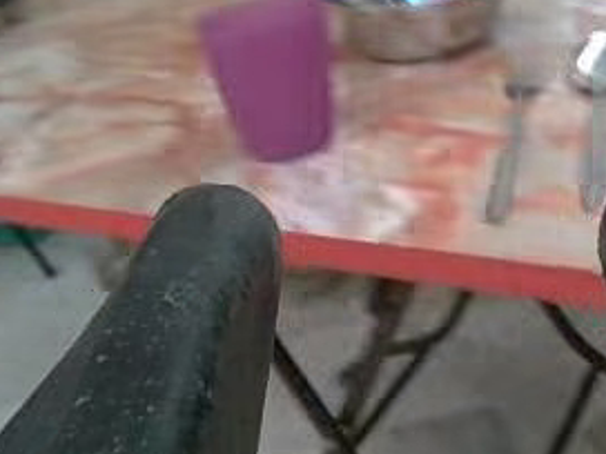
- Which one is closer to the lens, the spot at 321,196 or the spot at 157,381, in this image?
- The nearer to the camera, of the spot at 321,196 and the spot at 157,381, is the spot at 157,381.
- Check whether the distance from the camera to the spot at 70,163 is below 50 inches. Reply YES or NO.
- YES
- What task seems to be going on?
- The gripper seems to be reaching toward items on a table, perhaps to pick one up.
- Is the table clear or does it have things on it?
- The table has several things on it.
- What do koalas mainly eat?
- Eucalyptus leaves
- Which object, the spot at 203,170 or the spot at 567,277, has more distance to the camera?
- Depth comparison of the spot at 203,170 and the spot at 567,277: the farther is the spot at 203,170.
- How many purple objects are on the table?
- One
